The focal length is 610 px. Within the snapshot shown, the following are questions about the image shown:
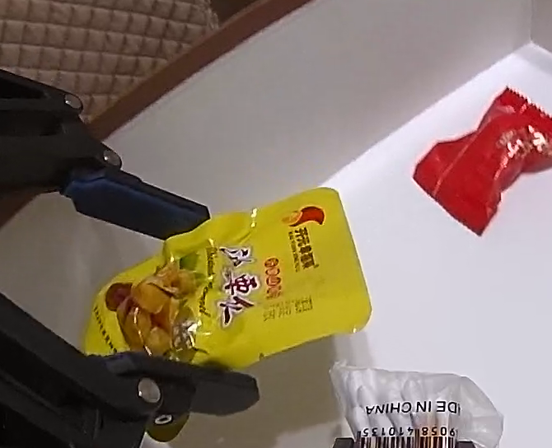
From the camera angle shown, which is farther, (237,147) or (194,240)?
(237,147)

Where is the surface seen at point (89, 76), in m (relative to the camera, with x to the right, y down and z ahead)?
(-0.263, -0.206, 0.811)

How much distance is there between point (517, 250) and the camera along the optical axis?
269 mm

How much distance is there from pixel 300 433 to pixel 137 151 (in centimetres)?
13.7

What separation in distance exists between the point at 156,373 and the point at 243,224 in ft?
0.25

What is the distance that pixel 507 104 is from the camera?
0.992ft

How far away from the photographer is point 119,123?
0.780 ft

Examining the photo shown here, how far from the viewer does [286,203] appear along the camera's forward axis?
0.23 meters

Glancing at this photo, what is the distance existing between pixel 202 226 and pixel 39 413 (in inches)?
4.41

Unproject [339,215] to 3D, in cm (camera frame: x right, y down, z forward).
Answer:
(2.2, -0.3, 21.1)

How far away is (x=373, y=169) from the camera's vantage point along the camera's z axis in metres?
0.32

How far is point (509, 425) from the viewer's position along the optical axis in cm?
22.6

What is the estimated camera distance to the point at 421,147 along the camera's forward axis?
321mm

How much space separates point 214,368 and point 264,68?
0.448 ft

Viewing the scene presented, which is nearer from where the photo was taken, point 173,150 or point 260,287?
point 260,287

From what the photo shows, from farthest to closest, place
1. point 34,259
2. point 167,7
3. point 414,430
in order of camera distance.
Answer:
point 167,7 > point 34,259 > point 414,430

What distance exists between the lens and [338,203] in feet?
0.71

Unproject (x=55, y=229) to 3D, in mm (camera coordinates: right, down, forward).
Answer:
(-92, 0, 245)

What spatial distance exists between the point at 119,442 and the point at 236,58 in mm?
164

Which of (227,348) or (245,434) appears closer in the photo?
(227,348)

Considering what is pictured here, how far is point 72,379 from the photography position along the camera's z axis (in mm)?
136

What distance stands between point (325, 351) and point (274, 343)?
101mm

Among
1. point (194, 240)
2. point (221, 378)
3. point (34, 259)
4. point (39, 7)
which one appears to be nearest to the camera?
point (221, 378)
